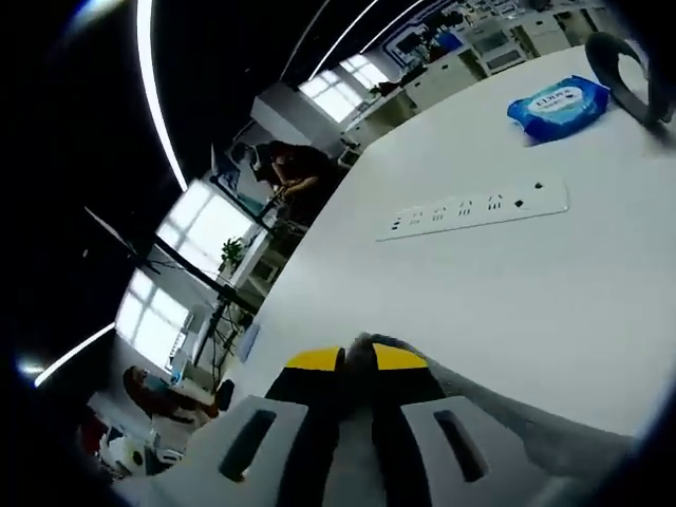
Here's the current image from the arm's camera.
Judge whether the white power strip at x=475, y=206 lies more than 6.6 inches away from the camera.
yes

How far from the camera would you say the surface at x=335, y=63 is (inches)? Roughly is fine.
186 inches from the camera.

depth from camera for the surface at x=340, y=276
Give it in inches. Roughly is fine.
The depth is 16 inches.

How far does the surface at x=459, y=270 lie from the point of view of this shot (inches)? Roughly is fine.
It's about 8 inches away.

